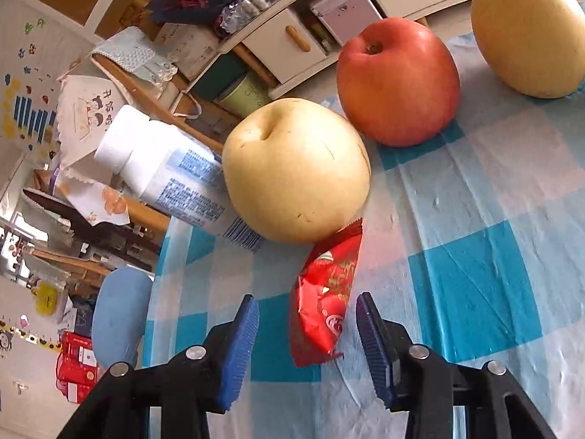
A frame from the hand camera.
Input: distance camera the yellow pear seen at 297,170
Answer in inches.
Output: 5 inches
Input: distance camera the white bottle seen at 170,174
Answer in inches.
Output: 5 inches
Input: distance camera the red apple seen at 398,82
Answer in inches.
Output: 4 inches
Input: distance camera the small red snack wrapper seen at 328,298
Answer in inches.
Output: 5 inches
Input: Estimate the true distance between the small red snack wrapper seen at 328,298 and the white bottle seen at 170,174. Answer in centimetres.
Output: 11 centimetres
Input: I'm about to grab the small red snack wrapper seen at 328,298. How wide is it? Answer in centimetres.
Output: 3 centimetres
